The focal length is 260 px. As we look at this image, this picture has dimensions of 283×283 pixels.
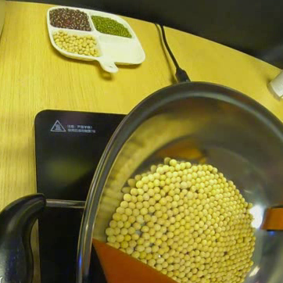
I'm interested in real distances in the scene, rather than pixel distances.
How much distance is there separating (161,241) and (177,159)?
8.2cm

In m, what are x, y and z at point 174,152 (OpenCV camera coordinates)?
(0.029, 0.011, 0.218)

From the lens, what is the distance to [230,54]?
57.1 centimetres

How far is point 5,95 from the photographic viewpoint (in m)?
0.229

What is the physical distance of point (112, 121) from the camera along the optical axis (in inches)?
9.47

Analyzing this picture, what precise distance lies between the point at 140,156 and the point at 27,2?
14.44 inches

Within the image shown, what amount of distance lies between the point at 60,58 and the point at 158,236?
26.1cm

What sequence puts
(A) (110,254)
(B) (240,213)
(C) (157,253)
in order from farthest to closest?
(B) (240,213) → (C) (157,253) → (A) (110,254)

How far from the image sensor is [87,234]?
10.9 cm

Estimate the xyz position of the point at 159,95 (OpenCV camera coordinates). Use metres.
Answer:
(0.013, -0.032, 0.156)

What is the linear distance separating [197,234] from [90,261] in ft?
0.377

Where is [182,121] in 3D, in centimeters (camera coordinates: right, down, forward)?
(3.4, -1.7, 19.9)

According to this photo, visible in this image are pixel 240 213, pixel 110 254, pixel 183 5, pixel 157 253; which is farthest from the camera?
pixel 183 5

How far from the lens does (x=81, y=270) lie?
0.100 m

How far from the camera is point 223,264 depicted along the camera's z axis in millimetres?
194

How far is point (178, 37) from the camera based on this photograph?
0.482 metres

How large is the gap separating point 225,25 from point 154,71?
328 millimetres

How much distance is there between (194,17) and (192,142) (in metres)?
0.414

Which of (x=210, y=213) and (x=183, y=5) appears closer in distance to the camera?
(x=210, y=213)

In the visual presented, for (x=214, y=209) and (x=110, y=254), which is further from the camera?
(x=214, y=209)

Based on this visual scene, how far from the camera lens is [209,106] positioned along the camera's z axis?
0.195 meters

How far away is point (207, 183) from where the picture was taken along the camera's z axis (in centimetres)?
22.4

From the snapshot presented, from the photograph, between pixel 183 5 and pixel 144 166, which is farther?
pixel 183 5
